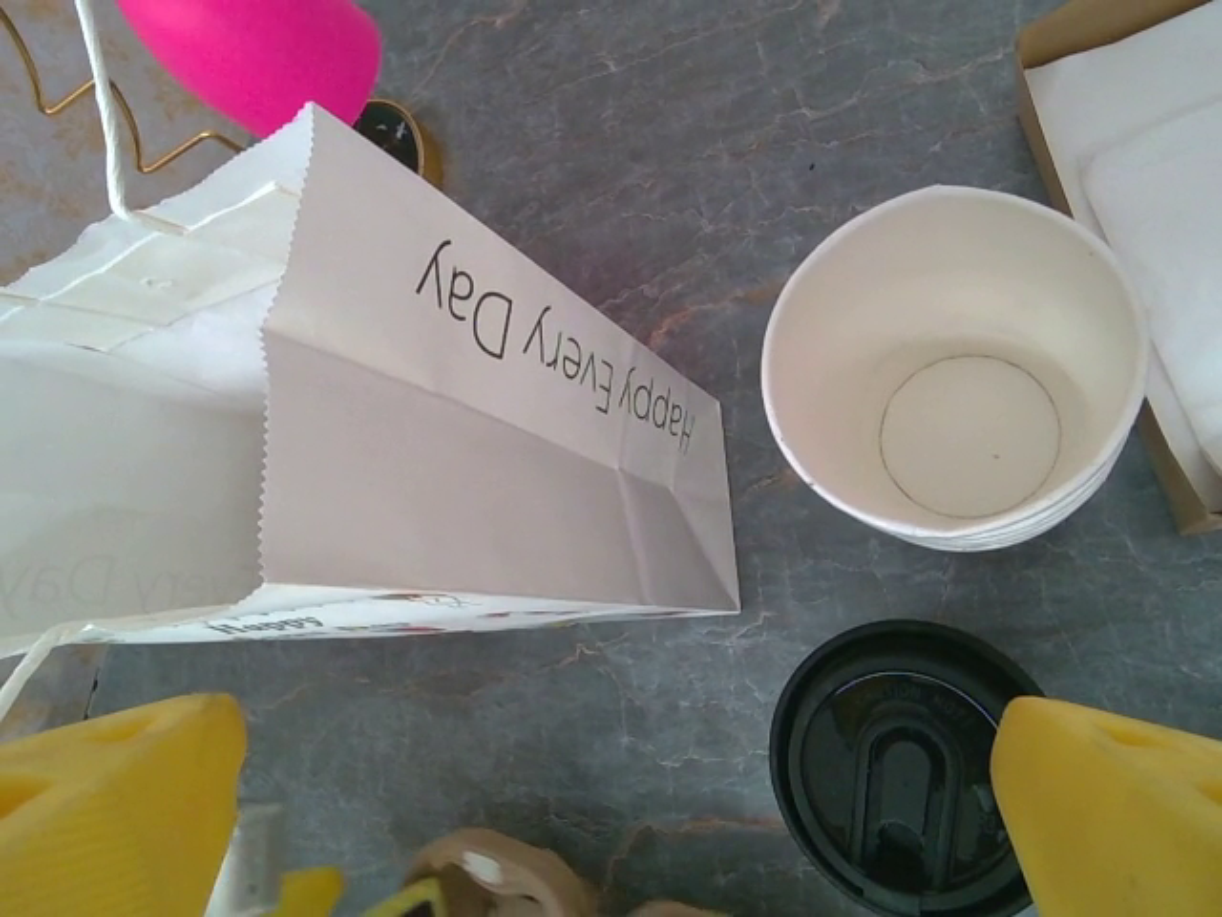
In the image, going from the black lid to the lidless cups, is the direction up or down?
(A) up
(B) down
A
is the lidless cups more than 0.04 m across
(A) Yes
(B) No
A
